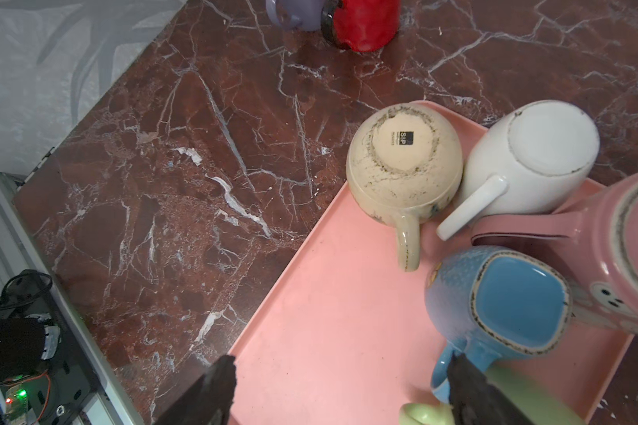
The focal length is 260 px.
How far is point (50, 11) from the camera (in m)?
0.395
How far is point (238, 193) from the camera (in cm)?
33.1
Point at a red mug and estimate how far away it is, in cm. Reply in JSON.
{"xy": [360, 25], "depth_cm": 30.3}
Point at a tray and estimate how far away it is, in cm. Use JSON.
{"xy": [336, 349], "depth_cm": 26.1}
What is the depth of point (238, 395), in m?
0.269
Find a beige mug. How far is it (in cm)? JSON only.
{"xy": [404, 162], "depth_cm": 20.0}
